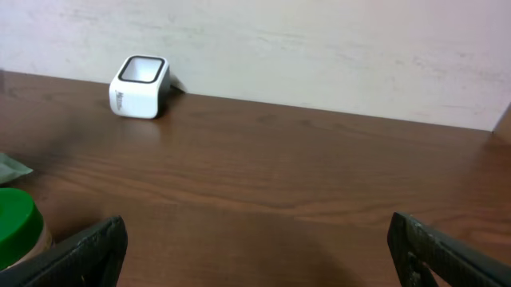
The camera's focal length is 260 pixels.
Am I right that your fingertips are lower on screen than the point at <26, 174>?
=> yes
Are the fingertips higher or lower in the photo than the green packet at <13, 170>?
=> lower
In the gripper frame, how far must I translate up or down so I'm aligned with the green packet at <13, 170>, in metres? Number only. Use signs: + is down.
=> 0.091
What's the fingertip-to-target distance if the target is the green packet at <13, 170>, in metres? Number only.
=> 0.368
